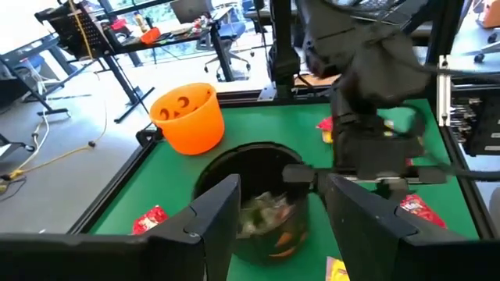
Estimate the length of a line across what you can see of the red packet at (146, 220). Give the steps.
Actual span ~ 7.3 cm
Endpoints: (132, 231), (163, 210)
Span in the image = sqrt((163 - 132)**2 + (231 - 210)**2) = 37 px
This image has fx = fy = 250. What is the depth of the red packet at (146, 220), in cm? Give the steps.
Distance from the camera = focal length * actual span / span in the image = 250 * 7.3 / 37 = 49.3 cm
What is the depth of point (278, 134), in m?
0.645
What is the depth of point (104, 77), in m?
3.973
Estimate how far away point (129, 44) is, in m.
2.113
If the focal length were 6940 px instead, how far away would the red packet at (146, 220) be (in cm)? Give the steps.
Distance from the camera = focal length * actual span / span in the image = 6940 * 7.3 / 37 = 1369.2 cm
